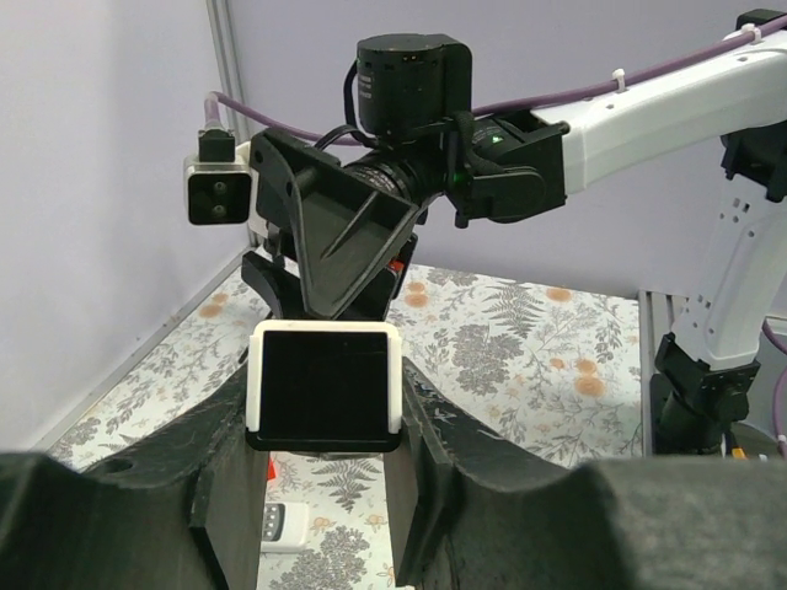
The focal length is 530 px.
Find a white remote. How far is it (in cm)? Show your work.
Position in the image: (287, 515)
Opposite edges: (285, 503), (285, 552)
Size in pixels = 552 - 503 = 49 px
True size ≈ 5.0 cm
Depth = focal length × true size / size in pixels = 530 × 5.0 / 49 = 54.1 cm
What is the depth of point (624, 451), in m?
0.63
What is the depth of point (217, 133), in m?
0.33
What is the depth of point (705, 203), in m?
0.77
